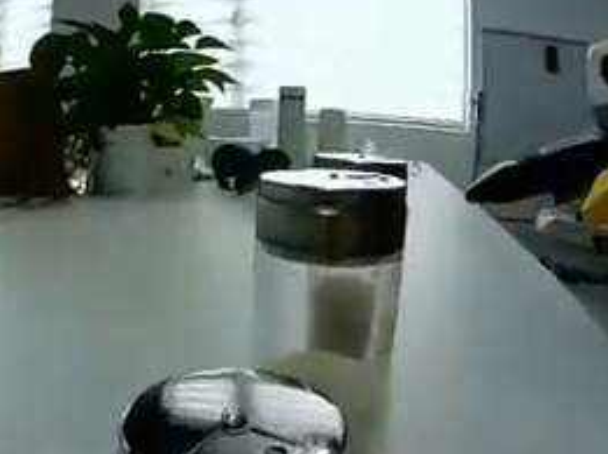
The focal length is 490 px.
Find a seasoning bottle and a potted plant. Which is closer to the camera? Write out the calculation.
Seasoning bottle: pixel (331, 227), depth ≈ 14.8 cm
Potted plant: pixel (131, 80), depth ≈ 81.6 cm
Compare the depths: 14.8 < 81.6
Closer to the camera: seasoning bottle
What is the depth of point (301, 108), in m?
1.079
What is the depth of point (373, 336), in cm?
16.0
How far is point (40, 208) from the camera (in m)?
0.762
